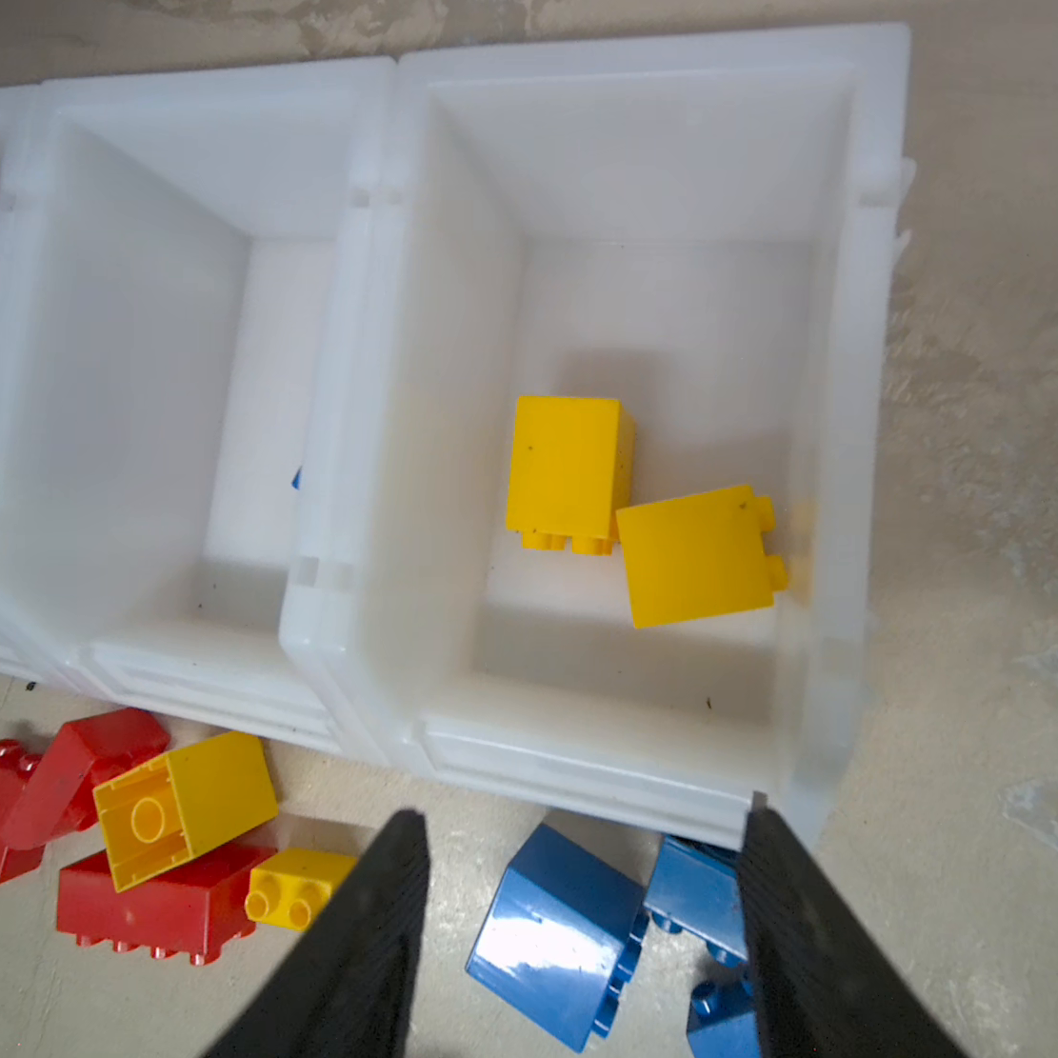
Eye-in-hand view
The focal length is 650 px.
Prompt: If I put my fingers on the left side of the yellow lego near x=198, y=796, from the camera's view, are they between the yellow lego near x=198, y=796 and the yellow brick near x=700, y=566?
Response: No

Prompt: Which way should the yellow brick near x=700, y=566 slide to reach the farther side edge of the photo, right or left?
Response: Left

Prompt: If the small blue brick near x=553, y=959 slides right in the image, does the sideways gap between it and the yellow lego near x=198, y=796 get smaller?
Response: No

